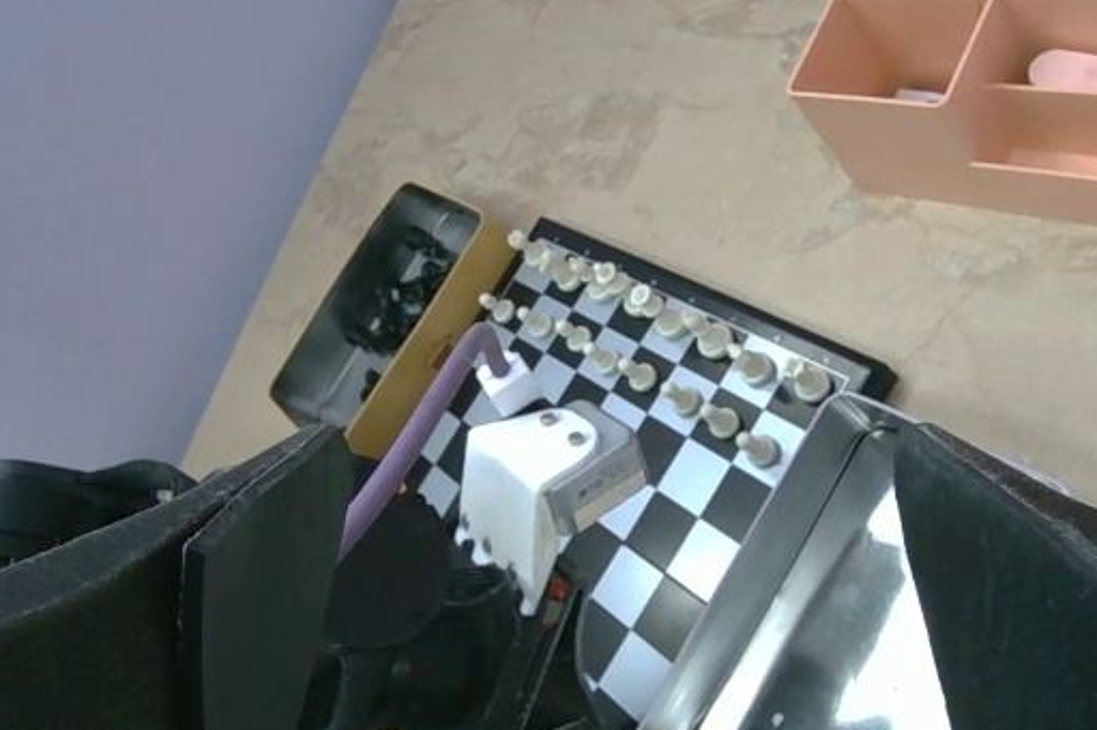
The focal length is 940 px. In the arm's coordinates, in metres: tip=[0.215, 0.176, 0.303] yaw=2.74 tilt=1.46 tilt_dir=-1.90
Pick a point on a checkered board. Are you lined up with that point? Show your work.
Checkered board: pixel (653, 557)
Going straight down, the gripper lands at: (1051, 709)
Offset right in the picture: about -0.168 m
Offset up in the picture: about 0.087 m
Picture right, in the arm's axes = (cos(yaw), sin(yaw)) = (cos(2.74), sin(2.74)) = (-0.920, 0.391)
Picture up, in the arm's axes = (-sin(yaw), cos(yaw)) = (-0.391, -0.920)
Move = offset right * picture right + offset up * picture up = -0.168 * (-0.920, 0.391) + 0.087 * (-0.391, -0.920) = (0.121, -0.146) m
Goal = tip + move = (0.215, 0.176) + (0.121, -0.146) = (0.336, 0.030) m
Distance to move = sqrt(0.121^2 + (-0.146)^2) = 0.190 m
Lined up (within 0.02 m)? 0.190 >= 0.02, so no
